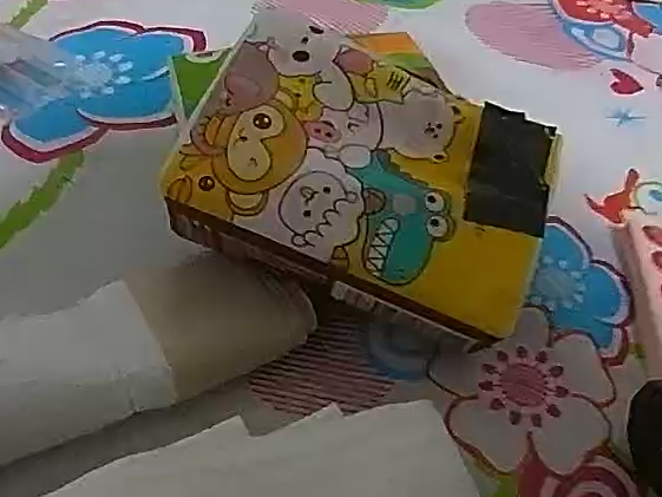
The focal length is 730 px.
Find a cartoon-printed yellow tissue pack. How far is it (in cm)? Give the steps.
Position in the image: (331, 164)
Edges: (196, 104), (539, 245)
Size in the image = √((539 - 196)² + (245 - 104)²) = 371 px
Actual size ≈ 7.4 cm
Depth = focal length · actual size / size in the image = 730 · 7.4 / 371 = 14.6 cm
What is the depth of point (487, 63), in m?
0.24
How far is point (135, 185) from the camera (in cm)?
19.0
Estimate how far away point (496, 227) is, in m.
0.14
